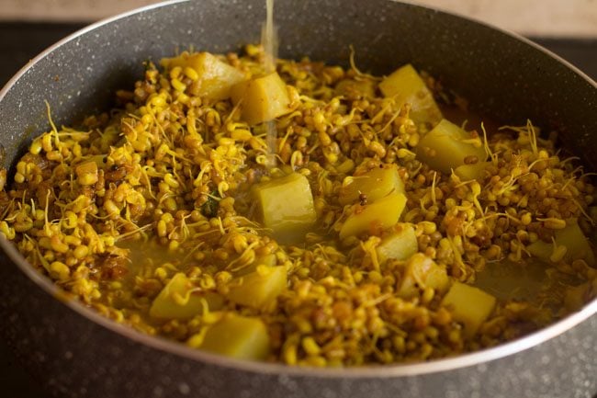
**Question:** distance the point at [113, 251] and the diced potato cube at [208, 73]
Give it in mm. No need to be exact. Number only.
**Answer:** 91

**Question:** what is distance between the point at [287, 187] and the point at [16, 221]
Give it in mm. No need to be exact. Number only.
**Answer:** 97

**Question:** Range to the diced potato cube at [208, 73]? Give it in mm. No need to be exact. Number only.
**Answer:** 477

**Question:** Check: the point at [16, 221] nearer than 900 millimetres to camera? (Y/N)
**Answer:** Y

